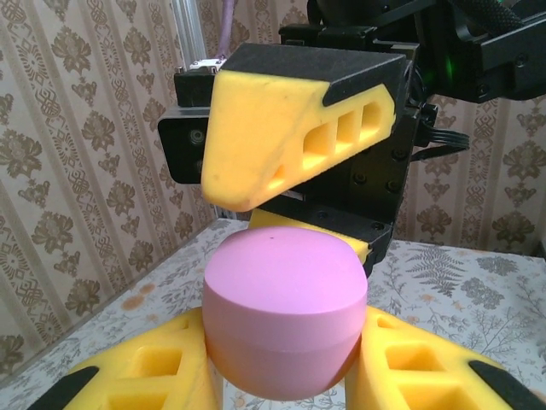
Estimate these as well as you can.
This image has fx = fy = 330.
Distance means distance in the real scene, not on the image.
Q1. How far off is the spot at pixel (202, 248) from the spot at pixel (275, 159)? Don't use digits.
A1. seventy-one centimetres

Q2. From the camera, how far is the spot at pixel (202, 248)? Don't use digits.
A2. seventy-six centimetres

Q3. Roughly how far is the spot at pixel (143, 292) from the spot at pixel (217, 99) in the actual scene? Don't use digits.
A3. sixty-three centimetres

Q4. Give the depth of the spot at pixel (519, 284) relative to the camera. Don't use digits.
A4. fifty-three centimetres

